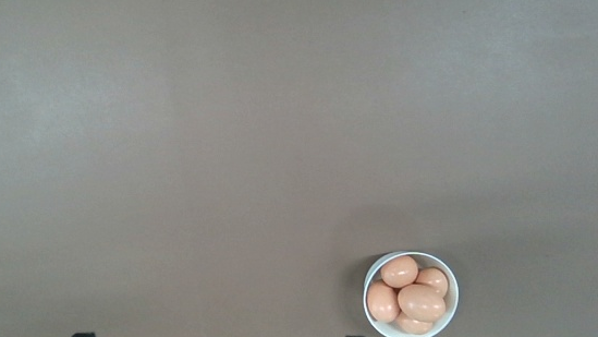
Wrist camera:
If the camera swivels sideways, in which direction, left or right, does the smooth tan egg located at column 398, row 272 get centred before it is lost? Answer: Right
If the image were cropped to keep only x < width / 2, would the small smooth tan-orange oval egg located at column 419, row 301 be cut out? Answer: Yes
Were the photo reflected across its horizontal midline, where would the bowl located at column 391, row 331 end up, left or right? Answer: Right
